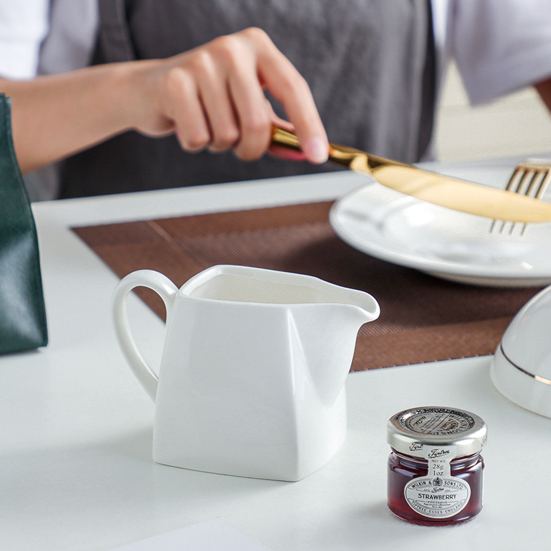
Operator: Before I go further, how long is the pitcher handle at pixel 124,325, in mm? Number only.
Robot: 61
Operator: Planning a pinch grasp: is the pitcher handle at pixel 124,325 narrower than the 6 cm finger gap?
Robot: Yes
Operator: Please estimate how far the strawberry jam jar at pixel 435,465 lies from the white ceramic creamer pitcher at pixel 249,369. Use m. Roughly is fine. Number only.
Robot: 0.09
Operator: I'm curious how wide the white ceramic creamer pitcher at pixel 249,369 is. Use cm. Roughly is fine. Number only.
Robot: 10
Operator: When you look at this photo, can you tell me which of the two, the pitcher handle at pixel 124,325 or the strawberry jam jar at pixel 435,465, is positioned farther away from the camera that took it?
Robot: pitcher handle
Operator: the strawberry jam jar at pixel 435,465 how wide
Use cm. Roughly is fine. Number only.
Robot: 4
